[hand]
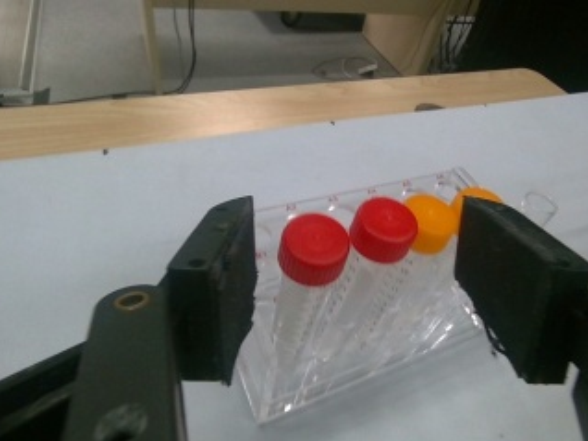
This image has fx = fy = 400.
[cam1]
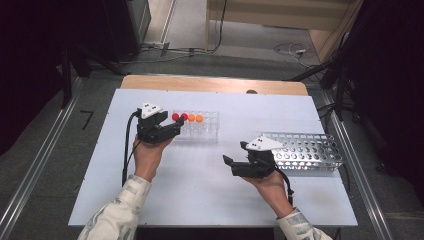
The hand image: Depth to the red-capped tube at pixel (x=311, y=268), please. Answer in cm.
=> Roughly 11.5 centimetres
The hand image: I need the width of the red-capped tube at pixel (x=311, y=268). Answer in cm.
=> Roughly 1.9 centimetres
